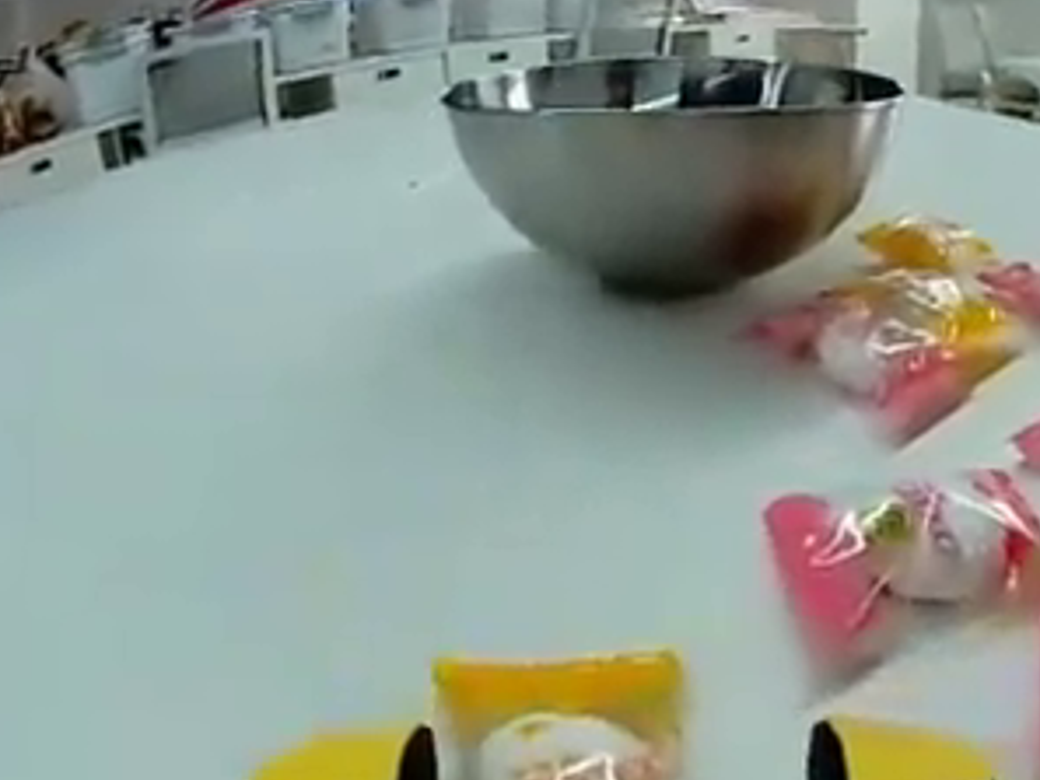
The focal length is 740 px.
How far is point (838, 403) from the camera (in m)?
0.236
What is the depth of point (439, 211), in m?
0.449
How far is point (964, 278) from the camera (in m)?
0.321
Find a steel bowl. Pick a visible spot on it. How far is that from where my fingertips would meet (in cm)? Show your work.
Where the fingertips would meet: pixel (608, 661), depth ~ 12.4 cm
Steel bowl: pixel (681, 180), depth ~ 23.4 cm
Ahead = object depth - fingertip depth = 23.4 - 12.4 = 11.0 cm
Right of the fingertips ~ 2.1 cm
Down from the fingertips ~ -11.4 cm
Straight-line distance = sqrt(ahead**2 + right**2 + down**2) = sqrt(11.0**2 + 2.1**2 + (-11.4)**2) = 16.0 cm
